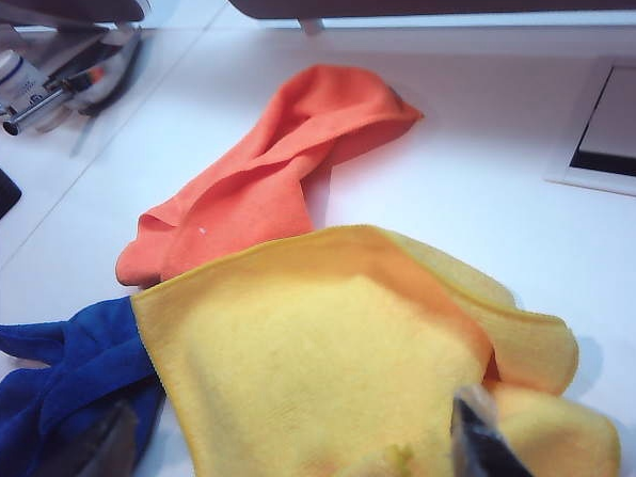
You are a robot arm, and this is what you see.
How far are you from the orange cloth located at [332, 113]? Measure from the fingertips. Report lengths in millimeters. 324 millimeters.
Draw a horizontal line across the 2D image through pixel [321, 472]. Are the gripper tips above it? Yes.
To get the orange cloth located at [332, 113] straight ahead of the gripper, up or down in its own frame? Down.
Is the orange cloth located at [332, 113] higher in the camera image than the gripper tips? Yes.
